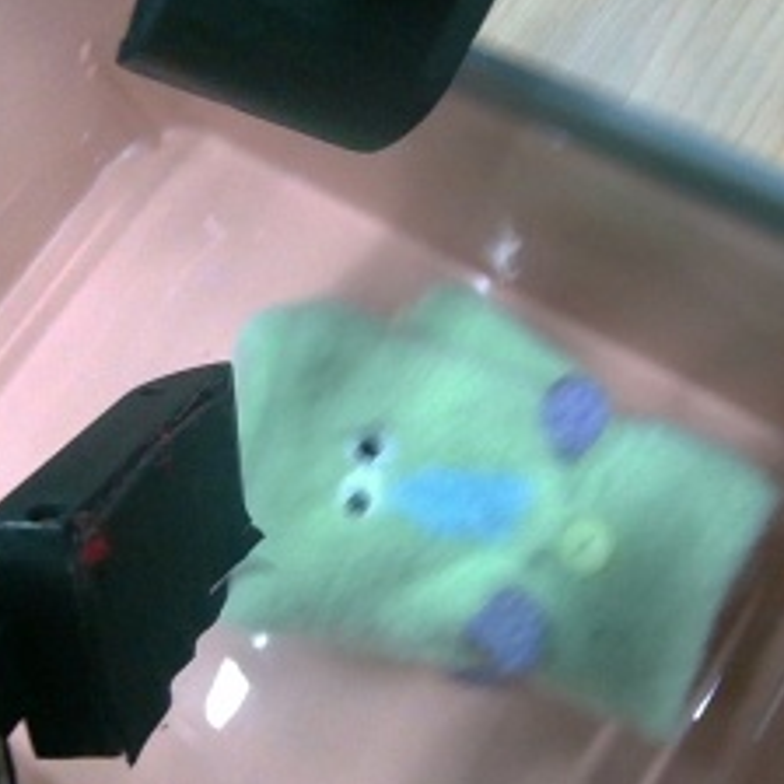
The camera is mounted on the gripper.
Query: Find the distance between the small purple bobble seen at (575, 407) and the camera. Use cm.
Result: Looks like 15.2 centimetres.
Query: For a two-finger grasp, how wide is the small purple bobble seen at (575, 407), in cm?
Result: About 1.5 centimetres, judging by the image.
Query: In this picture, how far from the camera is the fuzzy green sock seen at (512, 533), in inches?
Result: Roughly 5.8 inches from the viewpoint.
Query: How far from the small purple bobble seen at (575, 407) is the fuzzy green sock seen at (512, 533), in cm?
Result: Around 2.8 centimetres.
